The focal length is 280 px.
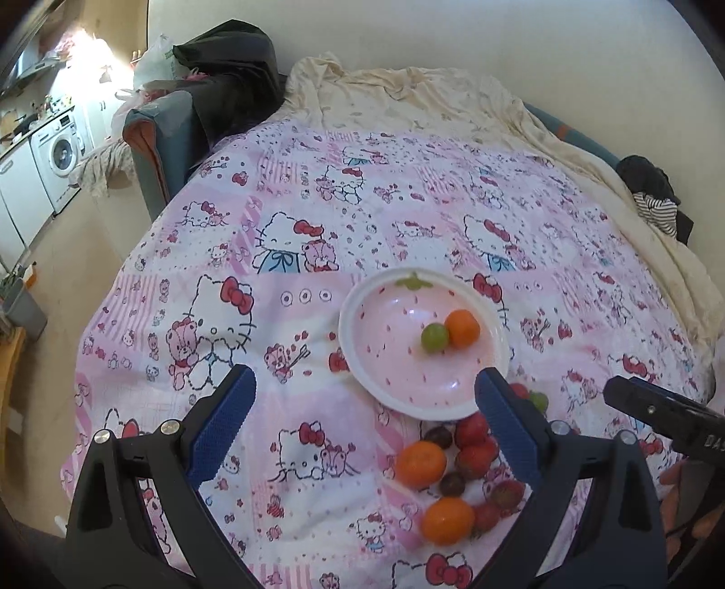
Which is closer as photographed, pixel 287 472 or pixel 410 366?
pixel 287 472

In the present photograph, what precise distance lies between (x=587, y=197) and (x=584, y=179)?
91 millimetres

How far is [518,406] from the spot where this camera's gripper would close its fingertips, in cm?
7.4

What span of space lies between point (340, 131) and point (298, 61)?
2.227ft

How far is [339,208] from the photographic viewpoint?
439 millimetres

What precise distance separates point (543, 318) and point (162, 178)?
0.645 metres

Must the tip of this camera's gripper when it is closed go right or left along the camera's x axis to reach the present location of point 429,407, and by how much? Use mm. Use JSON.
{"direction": "right", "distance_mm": 64}

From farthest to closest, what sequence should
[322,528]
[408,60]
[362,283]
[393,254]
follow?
[408,60]
[393,254]
[362,283]
[322,528]

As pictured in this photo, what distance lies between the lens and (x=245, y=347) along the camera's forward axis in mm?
271

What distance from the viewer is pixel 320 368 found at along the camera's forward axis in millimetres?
270

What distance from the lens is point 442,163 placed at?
60.9 cm

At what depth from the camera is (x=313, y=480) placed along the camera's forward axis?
19.1cm

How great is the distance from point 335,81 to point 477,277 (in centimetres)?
125.4

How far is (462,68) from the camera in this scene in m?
1.145

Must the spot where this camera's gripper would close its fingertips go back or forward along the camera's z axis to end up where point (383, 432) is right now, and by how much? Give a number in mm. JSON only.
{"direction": "forward", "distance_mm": 102}

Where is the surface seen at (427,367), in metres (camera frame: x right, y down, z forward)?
(0.069, 0.084, 0.294)

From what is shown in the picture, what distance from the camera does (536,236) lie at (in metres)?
0.469

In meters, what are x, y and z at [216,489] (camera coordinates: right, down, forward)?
(-0.124, 0.166, 0.165)

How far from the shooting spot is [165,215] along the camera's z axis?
0.313m

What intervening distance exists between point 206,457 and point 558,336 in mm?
415

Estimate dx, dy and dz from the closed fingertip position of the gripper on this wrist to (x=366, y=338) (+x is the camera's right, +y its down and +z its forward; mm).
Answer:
(3, 17, 173)

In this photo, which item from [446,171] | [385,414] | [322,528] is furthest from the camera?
[446,171]

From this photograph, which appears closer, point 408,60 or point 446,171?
point 446,171

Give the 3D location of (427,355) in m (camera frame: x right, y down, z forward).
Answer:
(0.071, 0.073, 0.304)

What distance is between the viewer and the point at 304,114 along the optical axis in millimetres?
813

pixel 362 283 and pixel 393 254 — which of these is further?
pixel 393 254

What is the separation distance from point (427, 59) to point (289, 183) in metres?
1.358
